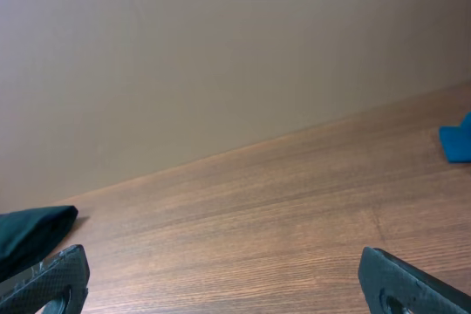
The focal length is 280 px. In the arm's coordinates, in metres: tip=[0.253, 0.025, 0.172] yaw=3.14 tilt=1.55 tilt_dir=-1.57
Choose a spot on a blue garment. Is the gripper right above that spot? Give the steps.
Blue garment: at (466, 139)
Spot straight below the gripper: below the picture
Error right in the picture ≈ 0.271 m
Error up in the picture ≈ 0.278 m
Picture right, in the arm's axes = (cos(yaw), sin(yaw)) = (cos(3.14), sin(3.14)) = (-1.000, 0.002)
Picture up, in the arm's axes = (-sin(yaw), cos(yaw)) = (-0.002, -1.000)
Move = error right × picture right + error up × picture up = 0.271 × (-1.000, 0.002) + 0.278 × (-0.002, -1.000) = (-0.272, -0.277) m
Target = tip + move = (0.253, 0.025) + (-0.272, -0.277) = (-0.019, -0.252) m
Distance to move = √((-0.272)² + (-0.277)²) = 0.388 m
Lined up (within 0.02 m)? 0.388 ≥ 0.02, so no
